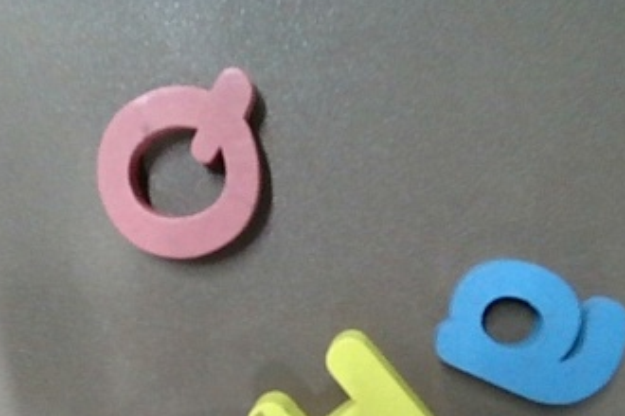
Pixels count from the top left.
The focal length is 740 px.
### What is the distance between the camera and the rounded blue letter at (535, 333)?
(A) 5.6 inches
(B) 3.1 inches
A

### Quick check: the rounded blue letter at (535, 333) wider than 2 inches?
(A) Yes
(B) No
B

